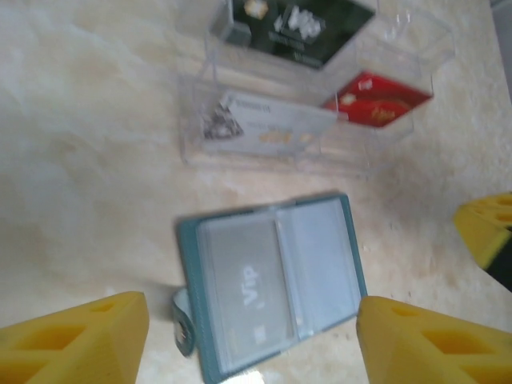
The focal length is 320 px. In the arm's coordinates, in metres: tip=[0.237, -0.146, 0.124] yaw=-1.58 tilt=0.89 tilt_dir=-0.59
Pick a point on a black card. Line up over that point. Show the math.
Black card: pixel (305, 32)
Going straight down, the gripper lands at: (145, 292)
Gap right in the picture ≈ 0.062 m
Gap up in the picture ≈ 0.156 m
Picture right, in the arm's axes = (cos(yaw), sin(yaw)) = (cos(-1.58), sin(-1.58)) = (-0.009, -1.000)
Picture up, in the arm's axes = (-sin(yaw), cos(yaw)) = (1.000, -0.009)
Move = gap right × picture right + gap up × picture up = 0.062 × (-0.009, -1.000) + 0.156 × (1.000, -0.009) = (0.155, -0.063) m
New position = tip + move = (0.237, -0.146) + (0.155, -0.063) = (0.392, -0.209) m
Length of the move = √(0.155² + (-0.063)²) = 0.167 m
Already lined up (within 0.02 m)? 0.167 ≥ 0.02, so no
